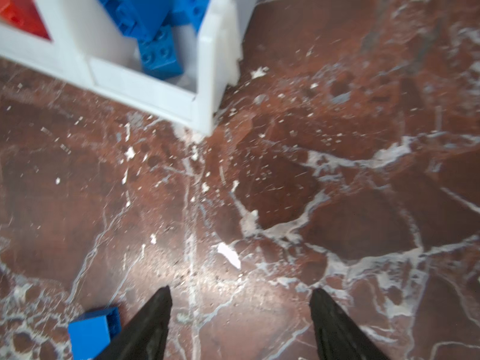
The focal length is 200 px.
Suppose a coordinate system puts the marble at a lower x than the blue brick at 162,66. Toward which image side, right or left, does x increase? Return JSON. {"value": "left"}
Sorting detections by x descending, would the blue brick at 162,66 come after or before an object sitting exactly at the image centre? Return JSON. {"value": "after"}
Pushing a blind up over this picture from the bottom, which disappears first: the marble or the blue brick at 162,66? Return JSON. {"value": "the marble"}
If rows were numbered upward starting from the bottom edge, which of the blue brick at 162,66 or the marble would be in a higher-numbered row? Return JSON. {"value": "the blue brick"}
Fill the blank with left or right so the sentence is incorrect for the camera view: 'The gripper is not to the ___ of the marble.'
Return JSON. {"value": "left"}
